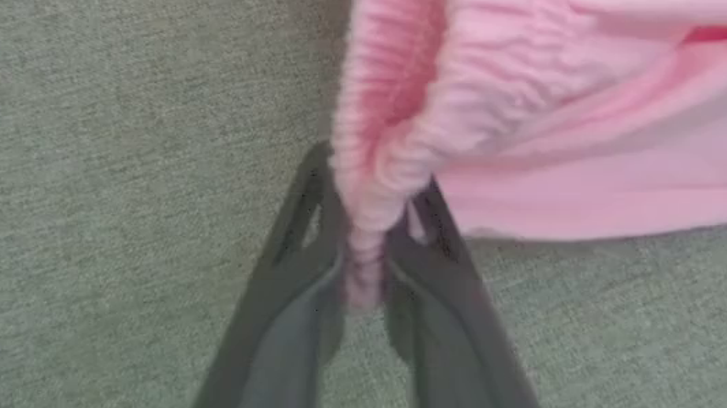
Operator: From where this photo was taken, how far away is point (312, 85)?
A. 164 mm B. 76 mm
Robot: A
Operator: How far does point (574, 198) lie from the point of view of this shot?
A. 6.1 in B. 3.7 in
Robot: A
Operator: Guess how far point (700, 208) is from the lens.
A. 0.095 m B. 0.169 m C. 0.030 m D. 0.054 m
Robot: B
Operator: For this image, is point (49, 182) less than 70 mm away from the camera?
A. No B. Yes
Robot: A
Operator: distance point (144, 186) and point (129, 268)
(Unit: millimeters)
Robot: 19 mm
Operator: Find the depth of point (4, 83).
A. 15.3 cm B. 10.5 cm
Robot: A
